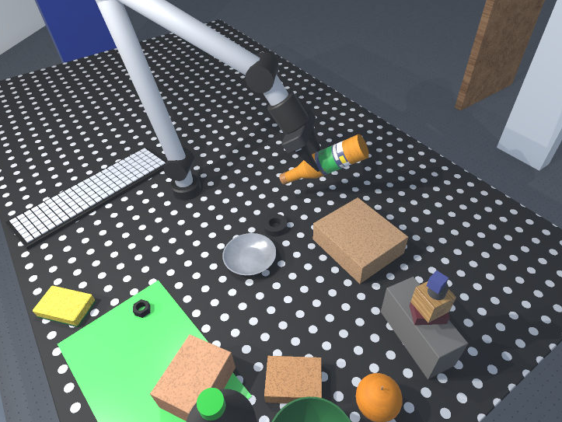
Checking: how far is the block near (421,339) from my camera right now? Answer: approximately 0.736 metres
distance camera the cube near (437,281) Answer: approximately 0.670 metres
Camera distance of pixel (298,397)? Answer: approximately 0.722 metres
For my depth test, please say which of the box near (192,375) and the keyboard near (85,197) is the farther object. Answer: the keyboard
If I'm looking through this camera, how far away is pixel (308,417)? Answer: approximately 0.711 metres
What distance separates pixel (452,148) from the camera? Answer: approximately 2.273 metres
